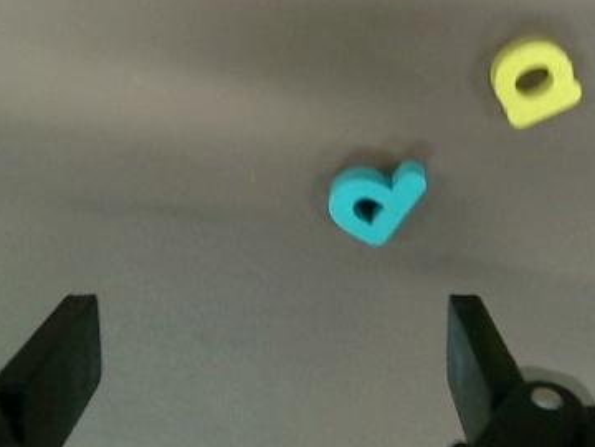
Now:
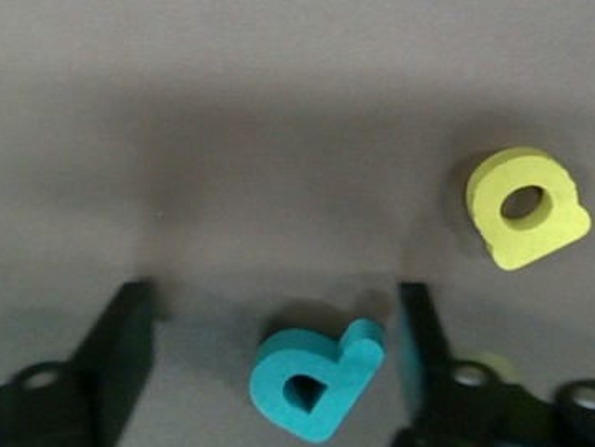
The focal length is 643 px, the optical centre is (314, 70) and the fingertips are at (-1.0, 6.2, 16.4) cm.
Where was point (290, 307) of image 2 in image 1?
[357, 149]
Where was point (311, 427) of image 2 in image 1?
[372, 235]
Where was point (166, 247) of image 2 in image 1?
[262, 105]
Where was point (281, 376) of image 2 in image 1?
[351, 199]
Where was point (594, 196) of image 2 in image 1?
[586, 72]
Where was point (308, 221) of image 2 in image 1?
[370, 88]
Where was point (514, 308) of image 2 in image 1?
[522, 155]
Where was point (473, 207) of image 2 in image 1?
[495, 81]
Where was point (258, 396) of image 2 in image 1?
[334, 212]
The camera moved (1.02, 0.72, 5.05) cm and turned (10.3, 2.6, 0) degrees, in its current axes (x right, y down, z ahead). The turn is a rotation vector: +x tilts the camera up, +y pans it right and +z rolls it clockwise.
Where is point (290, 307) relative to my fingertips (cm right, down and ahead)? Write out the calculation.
Same point in image 1: (357, 149)
Lens distortion: small
Corrected for the turn = (357, 149) rotated by (-10.3, -2.6, 0) degrees = (329, 270)
Disparity in x = 329 - 290 = 39 px
Pixels from centre = 329 - 314 = 15 px
Depth = (focal length × move right - pixels from centre × move ahead) / disparity = (643 × 1.02 - 15 × 5.05) / 39 = (655.86 - 75.75) / 39 = 580.11 / 39 = 14.9 cm
Right of the camera = (x - centre x) × depth / focal length = (290 - 314) × 14.9 / 643 = -0.6 cm
Down from the camera = (y - centre y) × depth / focal length = (307 - 70) × 14.9 / 643 = 5.5 cm
Offset = (right, down, depth) - fingertips = (-0.6, 5.5, 14.9) - (-1.0, 6.2, 16.4) = (0.4, -0.7, -1.5) cm
Would the fingertips close on that exact spot? yes
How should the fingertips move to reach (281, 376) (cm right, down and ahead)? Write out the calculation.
Same point in image 1: (351, 199)
Lens distortion: small
Corrected for the turn = (351, 199) rotated by (-10.3, -2.6, 0) degrees = (323, 325)
Disparity in y = 325 - 376 = -51 px
Pixels from centre = 325 - 70 = 255 px
Depth = (focal length × move down - pixels from centre × move ahead) / disparity = (643 × 0.72 - 255 × 5.05) / (-51) = (462.96 - 1287.75) / (-51) = -824.79 / (-51) = 16.2 cm
Right of the camera = (x - centre x) × depth / focal length = (281 - 314) × 16.2 / 643 = -0.8 cm
Down from the camera = (y - centre y) × depth / focal length = (376 - 70) × 16.2 / 643 = 7.7 cm
Offset = (right, down, depth) - fingertips = (-0.8, 7.7, 16.2) - (-1.0, 6.2, 16.4) = (0.2, 1.5, -0.2) cm
Would the fingertips close on that exact spot? maybe
